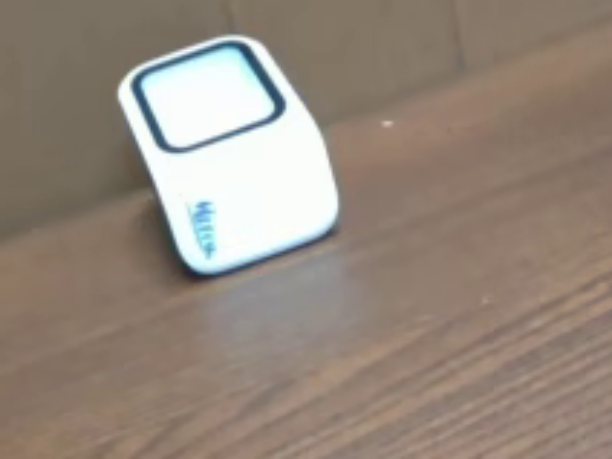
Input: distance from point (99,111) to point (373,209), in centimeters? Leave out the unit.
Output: 20.0
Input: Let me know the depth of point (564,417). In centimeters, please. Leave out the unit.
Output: 36.1
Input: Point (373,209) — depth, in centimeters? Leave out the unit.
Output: 53.1
